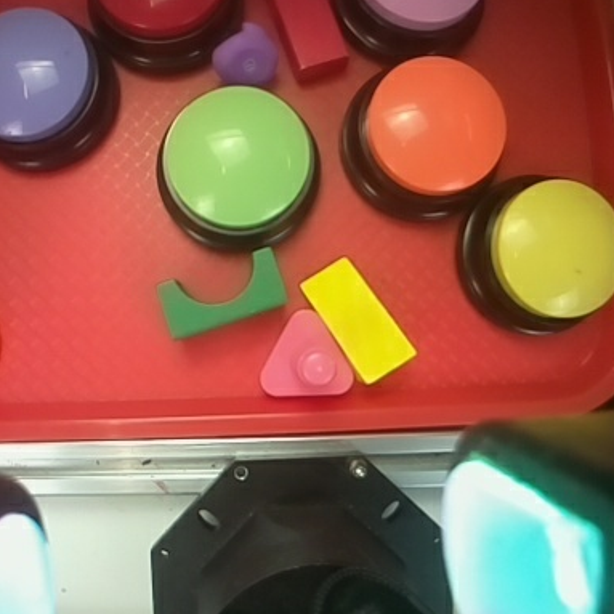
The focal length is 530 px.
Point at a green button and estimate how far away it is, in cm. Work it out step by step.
Position in the image: (238, 154)
Opposite edges: (185, 210), (289, 106)
Apparent span = √((289 - 185)² + (210 - 106)²) = 147 px
Real span ≈ 7.2 cm
Distance from the camera = focal length · real span / apparent span = 530 · 7.2 / 147 = 26.0 cm
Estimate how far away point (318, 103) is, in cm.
29.2
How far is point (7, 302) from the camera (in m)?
0.29
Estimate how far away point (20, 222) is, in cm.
28.7
